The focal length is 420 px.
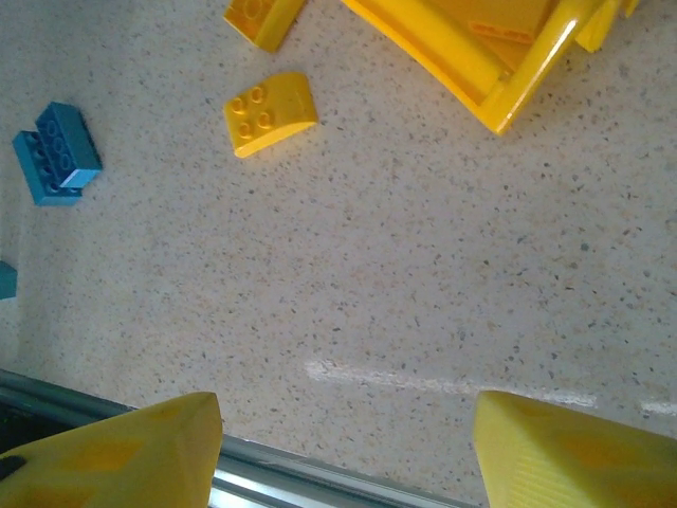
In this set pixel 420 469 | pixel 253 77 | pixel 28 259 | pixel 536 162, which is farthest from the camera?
pixel 28 259

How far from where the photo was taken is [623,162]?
0.19 m

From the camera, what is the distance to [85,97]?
35.6cm

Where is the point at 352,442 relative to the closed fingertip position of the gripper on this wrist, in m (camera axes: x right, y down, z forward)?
(0.007, 0.088, 0.181)

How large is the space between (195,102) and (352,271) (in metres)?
0.17

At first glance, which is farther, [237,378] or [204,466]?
[237,378]

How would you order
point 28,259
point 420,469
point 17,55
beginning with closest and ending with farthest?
point 420,469, point 17,55, point 28,259

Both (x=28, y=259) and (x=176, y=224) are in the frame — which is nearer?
(x=176, y=224)

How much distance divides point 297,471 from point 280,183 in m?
0.21

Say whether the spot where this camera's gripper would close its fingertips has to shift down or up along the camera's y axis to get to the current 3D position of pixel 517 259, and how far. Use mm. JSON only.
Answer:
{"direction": "up", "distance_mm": 34}

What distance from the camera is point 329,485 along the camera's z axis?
293mm

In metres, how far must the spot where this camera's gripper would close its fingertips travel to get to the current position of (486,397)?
0.03

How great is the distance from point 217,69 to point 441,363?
245mm

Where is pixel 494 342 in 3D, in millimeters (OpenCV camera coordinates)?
(84, 46, 225)

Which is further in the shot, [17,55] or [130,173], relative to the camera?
[17,55]

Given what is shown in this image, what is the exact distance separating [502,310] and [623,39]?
137mm

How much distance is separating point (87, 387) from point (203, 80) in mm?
320

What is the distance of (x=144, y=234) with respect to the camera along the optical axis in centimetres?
34.2

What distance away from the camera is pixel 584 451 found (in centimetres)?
6.8

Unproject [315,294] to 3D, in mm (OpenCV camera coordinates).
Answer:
(-16, 24, 273)

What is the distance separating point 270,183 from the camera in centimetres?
27.9

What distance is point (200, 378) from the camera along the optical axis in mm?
333

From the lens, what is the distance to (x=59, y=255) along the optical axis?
0.40m

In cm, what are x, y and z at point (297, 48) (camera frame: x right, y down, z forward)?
(-2.6, -13.1, 25.7)

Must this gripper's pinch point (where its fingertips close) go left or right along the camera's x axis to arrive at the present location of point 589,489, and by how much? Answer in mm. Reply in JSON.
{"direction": "right", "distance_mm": 32}

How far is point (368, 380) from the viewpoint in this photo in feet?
0.86

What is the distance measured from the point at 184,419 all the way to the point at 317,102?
0.722 ft
